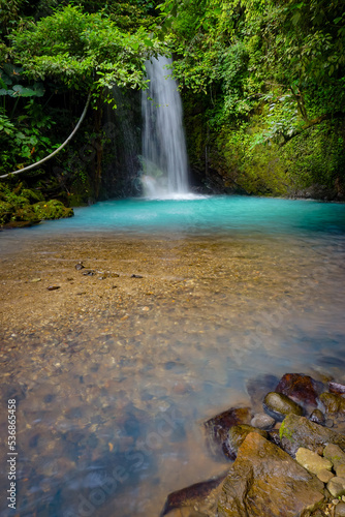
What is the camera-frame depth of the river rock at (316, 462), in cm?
118.0
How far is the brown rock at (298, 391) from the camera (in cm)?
163.0
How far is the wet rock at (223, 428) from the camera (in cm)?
143.3
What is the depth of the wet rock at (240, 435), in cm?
133.3
